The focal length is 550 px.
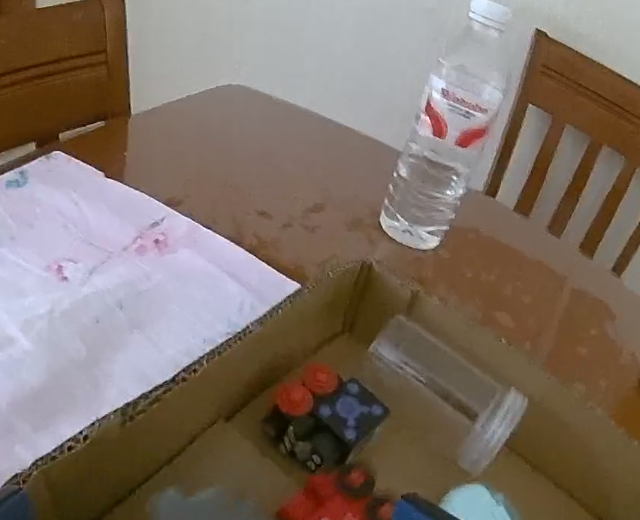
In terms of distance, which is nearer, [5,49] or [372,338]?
[372,338]

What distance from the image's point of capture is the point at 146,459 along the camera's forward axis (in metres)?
0.234

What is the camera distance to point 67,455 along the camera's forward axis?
0.600 feet

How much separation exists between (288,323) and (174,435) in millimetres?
83

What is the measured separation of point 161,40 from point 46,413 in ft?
5.027

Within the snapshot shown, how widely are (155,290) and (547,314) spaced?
329 mm

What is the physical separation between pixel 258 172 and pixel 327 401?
30.7 cm

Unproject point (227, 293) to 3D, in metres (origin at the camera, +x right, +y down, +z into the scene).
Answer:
(-0.063, 0.022, 0.380)

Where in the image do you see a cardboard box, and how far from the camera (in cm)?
(158, 407), 22.3 cm

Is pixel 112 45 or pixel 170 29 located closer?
pixel 112 45

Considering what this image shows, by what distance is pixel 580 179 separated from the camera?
3.516ft

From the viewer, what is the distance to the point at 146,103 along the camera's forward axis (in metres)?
1.715

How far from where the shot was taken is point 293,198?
50.7 cm

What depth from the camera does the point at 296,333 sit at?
30.3 centimetres

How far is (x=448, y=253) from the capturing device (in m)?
0.495

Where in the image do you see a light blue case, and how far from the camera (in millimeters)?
(478, 505), 255 millimeters

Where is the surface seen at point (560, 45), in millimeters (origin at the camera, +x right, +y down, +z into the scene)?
(488, -441, 988)

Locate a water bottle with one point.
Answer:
[448,137]

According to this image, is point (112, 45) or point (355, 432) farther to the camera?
point (112, 45)

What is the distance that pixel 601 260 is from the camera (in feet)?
3.630
